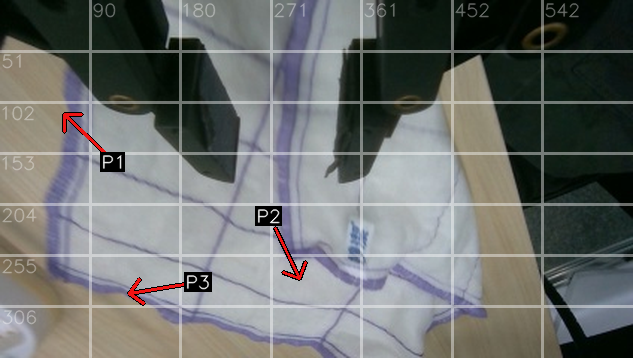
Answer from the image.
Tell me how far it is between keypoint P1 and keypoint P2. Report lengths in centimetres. Around 15.3 cm.
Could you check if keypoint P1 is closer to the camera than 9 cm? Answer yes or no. No.
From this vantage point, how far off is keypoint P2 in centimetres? Around 20.6 cm.
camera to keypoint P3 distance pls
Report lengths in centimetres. Around 20.7 cm.
